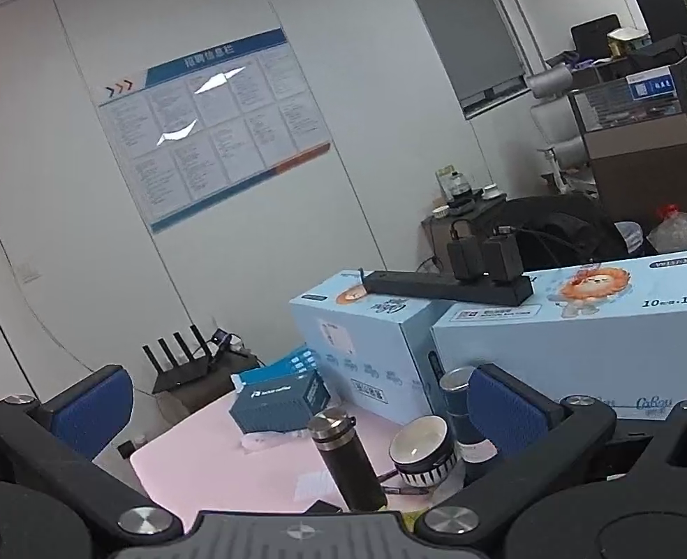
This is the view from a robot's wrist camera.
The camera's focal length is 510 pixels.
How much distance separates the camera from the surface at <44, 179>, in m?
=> I'd say 2.177 meters.
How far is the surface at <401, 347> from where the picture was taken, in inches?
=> Around 36.9 inches.
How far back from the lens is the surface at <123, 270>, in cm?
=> Around 239.4 centimeters.
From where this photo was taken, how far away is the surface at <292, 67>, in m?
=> I'd estimate 2.891 meters.
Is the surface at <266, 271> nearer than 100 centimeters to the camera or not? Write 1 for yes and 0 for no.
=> 0
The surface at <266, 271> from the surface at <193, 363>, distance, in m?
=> Around 0.679 meters.
